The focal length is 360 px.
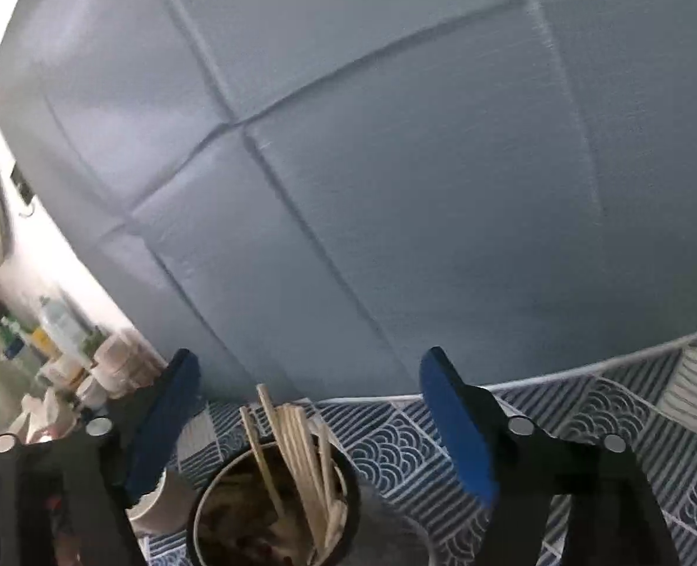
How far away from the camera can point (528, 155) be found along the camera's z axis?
0.189 m

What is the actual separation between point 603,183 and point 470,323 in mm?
154

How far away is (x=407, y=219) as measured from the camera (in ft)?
0.792

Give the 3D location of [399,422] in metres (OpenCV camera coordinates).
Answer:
(0.056, 0.147, 0.360)

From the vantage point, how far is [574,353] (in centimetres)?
27.9

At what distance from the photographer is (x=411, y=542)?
0.639 feet

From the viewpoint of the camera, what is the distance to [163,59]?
20.5cm

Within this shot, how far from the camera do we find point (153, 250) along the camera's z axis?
347 millimetres

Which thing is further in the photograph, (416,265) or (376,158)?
(416,265)

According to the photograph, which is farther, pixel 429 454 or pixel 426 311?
pixel 429 454

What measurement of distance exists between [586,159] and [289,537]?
12.60 inches

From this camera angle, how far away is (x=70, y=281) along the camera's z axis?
0.479m

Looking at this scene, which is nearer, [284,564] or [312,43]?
[312,43]

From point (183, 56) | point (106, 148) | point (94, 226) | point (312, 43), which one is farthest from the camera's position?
point (94, 226)

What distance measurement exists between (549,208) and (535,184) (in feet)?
0.066

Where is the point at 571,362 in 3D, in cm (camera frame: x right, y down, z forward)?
(21.0, 7.7, 28.7)

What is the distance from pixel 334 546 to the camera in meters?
0.132

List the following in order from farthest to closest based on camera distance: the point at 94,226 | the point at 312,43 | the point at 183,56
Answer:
the point at 94,226
the point at 183,56
the point at 312,43

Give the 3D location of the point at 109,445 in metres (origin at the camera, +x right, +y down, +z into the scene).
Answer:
(-0.055, 0.040, 0.066)

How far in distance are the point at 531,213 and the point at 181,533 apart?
0.485 m

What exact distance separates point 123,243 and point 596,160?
0.451 meters

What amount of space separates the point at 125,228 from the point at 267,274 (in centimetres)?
17.9

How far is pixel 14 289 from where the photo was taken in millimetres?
636
